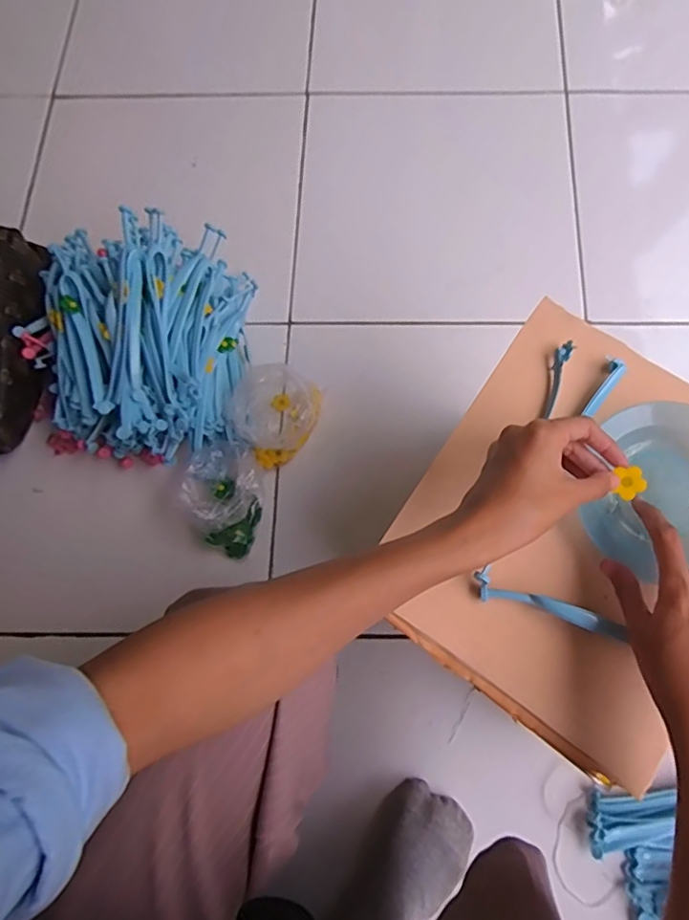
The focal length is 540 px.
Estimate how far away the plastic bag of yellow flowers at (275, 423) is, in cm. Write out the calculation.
Endpoints: (313, 383), (259, 465)
Actual size ~ 11.9 cm
Size in pixels = sqrt((313 - 259)**2 + (465 - 383)**2) = 98 px
Distance = focal length * actual size / size in pixels = 540 * 11.9 / 98 = 65.6 cm
